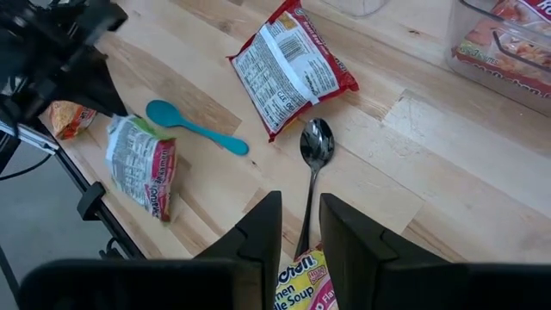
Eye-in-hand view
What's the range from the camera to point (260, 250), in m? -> 0.062 m
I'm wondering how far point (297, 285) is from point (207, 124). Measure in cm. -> 23.8 cm
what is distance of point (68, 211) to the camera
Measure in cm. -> 172.1 cm
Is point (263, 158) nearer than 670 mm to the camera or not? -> yes
